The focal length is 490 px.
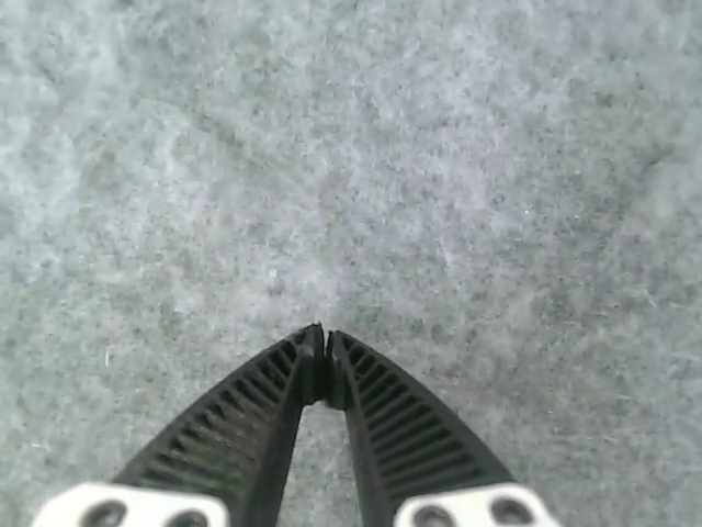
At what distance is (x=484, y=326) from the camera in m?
0.136

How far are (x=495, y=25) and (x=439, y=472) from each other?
12.6cm

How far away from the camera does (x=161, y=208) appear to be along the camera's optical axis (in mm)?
133

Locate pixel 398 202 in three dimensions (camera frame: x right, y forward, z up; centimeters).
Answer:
(1.0, 13.8, 1.7)

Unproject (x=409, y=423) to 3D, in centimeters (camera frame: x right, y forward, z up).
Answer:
(0.9, 9.3, -3.0)

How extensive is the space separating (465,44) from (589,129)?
44mm

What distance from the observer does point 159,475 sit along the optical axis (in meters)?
0.078

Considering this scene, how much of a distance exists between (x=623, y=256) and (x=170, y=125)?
0.132 metres

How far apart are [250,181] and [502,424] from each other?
0.095 m

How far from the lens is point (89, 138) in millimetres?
134

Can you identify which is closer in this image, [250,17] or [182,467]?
[182,467]

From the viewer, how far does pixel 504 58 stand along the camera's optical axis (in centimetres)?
14.6

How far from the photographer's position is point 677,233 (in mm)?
143

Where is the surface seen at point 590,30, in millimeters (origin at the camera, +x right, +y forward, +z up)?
(68, 148, 70)

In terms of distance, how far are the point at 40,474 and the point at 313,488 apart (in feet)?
0.227

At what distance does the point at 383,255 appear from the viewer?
0.446 ft

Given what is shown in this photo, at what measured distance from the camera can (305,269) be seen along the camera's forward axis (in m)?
0.134

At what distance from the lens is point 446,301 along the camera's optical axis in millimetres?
136

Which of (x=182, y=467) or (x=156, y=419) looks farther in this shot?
(x=156, y=419)

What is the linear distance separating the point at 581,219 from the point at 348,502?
0.331 ft

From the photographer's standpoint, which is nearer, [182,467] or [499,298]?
[182,467]
